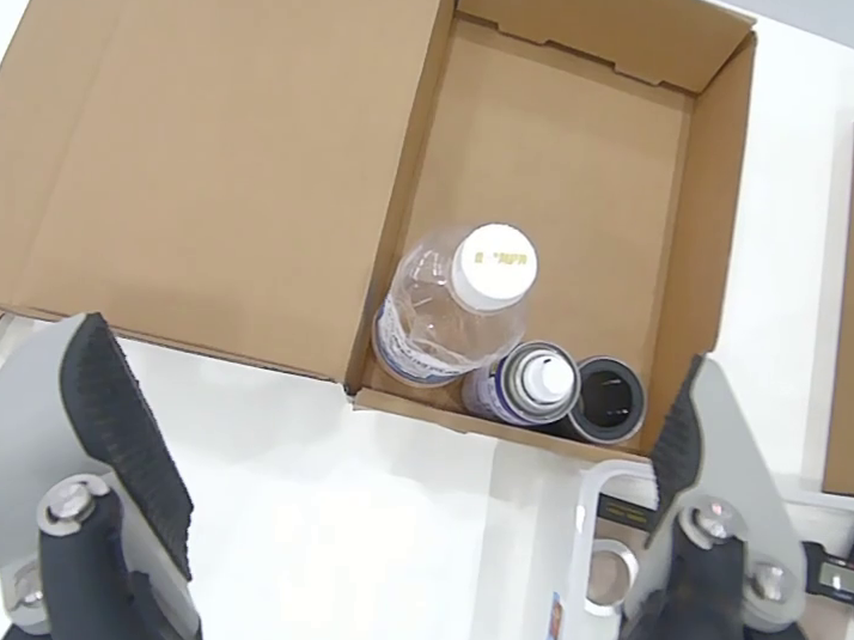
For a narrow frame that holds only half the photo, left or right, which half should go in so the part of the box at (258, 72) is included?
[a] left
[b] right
[a] left
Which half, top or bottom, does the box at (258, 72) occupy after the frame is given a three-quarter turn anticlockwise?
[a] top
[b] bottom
[a] top
